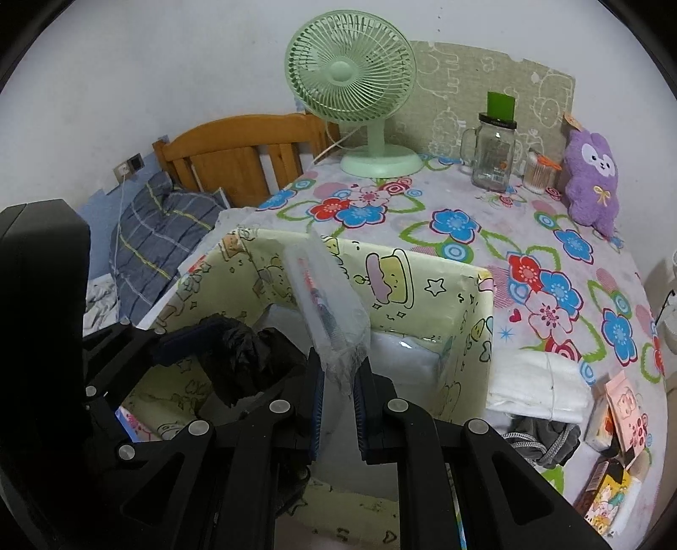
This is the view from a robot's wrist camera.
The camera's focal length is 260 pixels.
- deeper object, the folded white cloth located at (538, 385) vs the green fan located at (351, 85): the green fan
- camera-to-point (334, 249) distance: 17.6 cm
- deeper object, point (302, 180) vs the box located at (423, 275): point (302, 180)
